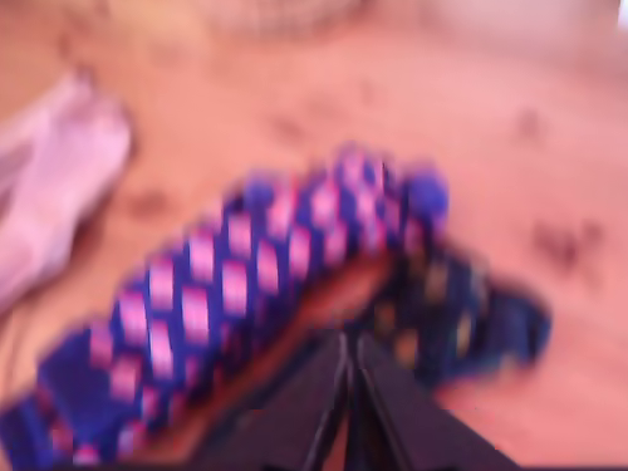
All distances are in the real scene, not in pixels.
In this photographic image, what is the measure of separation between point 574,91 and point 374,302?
0.989ft

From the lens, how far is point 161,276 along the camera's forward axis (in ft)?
1.101

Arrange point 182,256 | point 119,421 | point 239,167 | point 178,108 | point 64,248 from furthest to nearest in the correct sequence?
point 178,108, point 239,167, point 64,248, point 182,256, point 119,421

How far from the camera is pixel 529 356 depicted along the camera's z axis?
0.325 m

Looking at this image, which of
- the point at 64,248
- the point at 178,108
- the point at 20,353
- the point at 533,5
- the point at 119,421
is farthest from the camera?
the point at 533,5

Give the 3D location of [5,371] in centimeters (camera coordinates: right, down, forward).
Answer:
(-19.6, 8.7, 37.6)

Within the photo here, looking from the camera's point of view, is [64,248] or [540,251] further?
[64,248]

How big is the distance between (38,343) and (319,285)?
189 mm

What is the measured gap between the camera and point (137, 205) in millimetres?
463

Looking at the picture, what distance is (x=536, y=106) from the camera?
49.1 cm

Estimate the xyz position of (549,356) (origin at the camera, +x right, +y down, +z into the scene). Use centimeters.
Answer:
(14.2, 7.3, 33.7)

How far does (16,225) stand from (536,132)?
42.4cm

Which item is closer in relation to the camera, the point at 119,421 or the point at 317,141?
the point at 119,421

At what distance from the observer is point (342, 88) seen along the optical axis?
538 millimetres

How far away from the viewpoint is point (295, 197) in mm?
378

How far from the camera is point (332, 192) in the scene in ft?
1.221

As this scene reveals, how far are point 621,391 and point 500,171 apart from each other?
0.624 ft

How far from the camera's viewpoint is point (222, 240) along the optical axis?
349 millimetres

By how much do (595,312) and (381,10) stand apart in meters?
0.416

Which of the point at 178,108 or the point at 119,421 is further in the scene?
the point at 178,108

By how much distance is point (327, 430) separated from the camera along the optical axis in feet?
0.312

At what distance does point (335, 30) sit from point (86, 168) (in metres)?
0.296

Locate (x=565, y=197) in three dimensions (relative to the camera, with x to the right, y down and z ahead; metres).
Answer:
(0.189, -0.028, 0.418)
